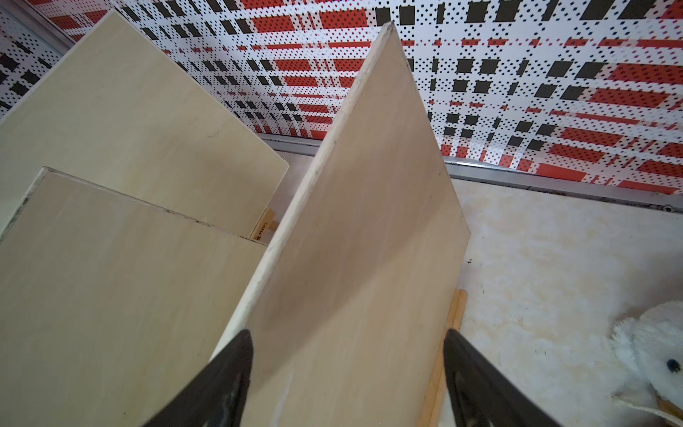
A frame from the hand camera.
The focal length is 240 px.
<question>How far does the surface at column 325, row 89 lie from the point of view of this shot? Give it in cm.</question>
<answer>45.8</answer>
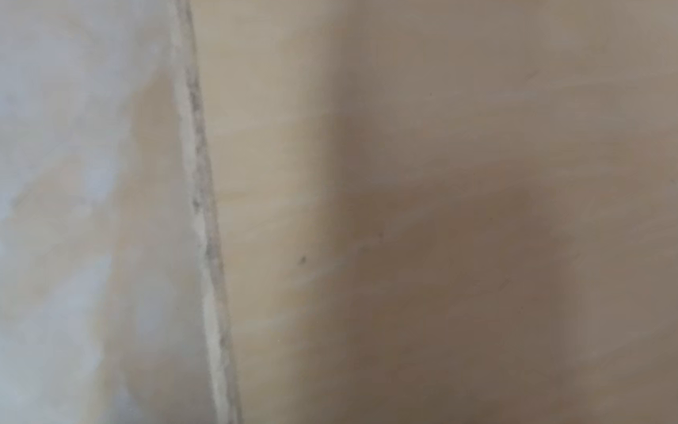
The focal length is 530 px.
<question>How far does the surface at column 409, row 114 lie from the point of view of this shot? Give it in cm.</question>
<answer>10.8</answer>
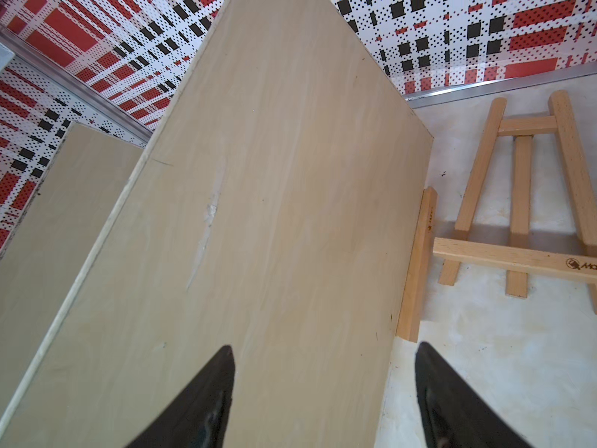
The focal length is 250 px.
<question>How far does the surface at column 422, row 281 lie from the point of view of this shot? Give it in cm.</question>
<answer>31.0</answer>
